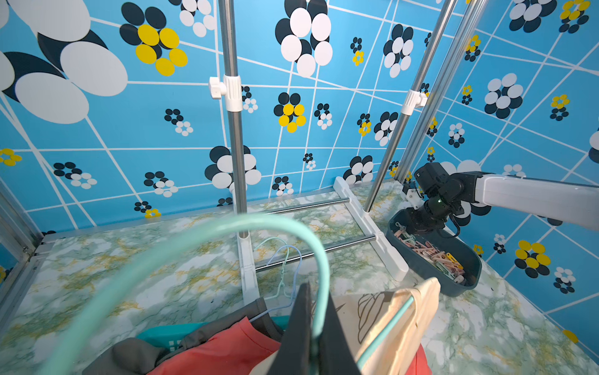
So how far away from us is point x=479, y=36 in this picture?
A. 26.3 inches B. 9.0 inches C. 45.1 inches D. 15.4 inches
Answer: A. 26.3 inches
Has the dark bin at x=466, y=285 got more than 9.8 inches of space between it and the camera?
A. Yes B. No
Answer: A. Yes
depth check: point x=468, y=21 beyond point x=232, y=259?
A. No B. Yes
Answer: B. Yes
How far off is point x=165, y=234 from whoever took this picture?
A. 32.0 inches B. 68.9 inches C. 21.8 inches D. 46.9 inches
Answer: C. 21.8 inches
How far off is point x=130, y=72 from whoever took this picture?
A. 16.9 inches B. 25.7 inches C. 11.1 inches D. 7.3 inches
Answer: A. 16.9 inches
